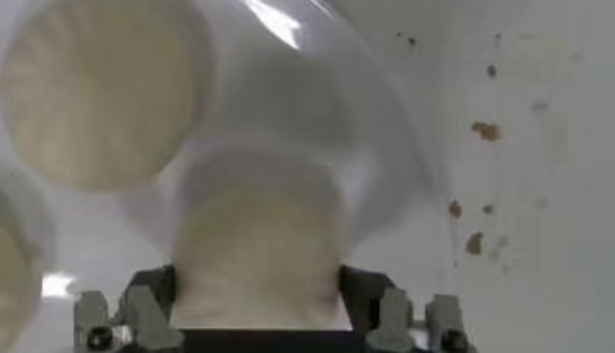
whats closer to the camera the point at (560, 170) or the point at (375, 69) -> The point at (375, 69)
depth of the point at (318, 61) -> 23.3 cm
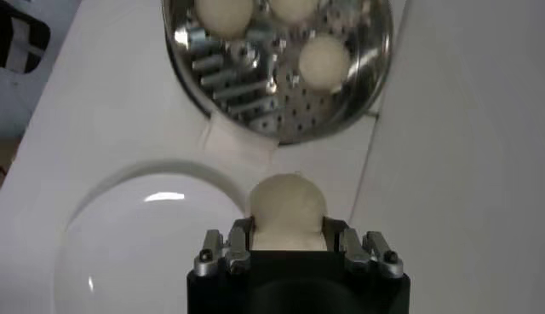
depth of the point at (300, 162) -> 56.3 cm
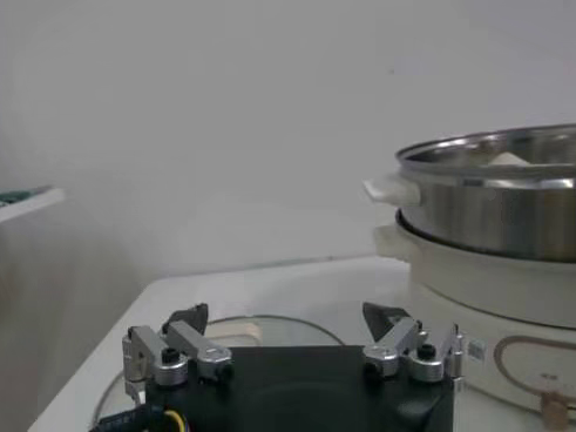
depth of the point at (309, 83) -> 67.1 cm
